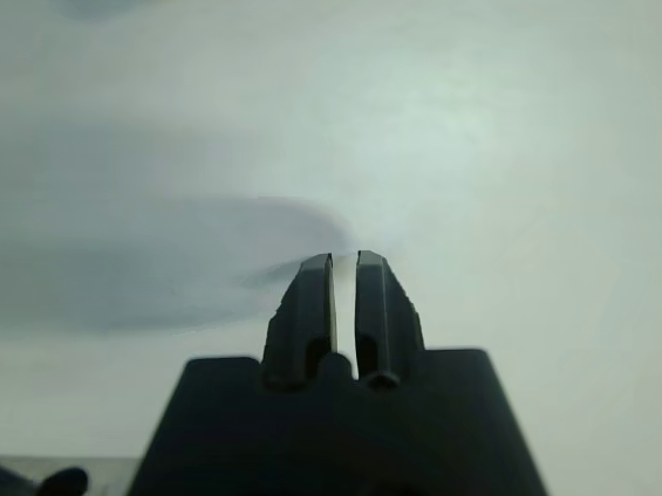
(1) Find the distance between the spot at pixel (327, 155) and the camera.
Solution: about 10.9 cm
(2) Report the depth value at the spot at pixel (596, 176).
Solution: about 12.7 cm
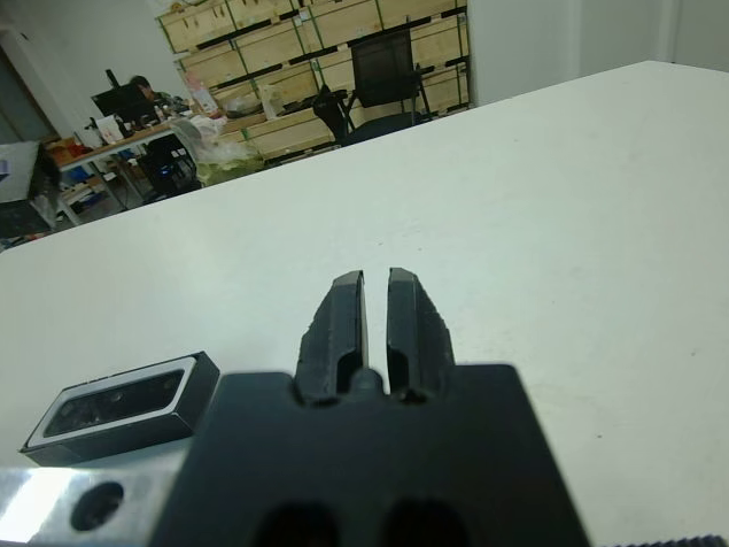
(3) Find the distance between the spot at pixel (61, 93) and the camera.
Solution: about 400.2 cm
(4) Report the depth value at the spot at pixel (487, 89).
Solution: about 247.1 cm
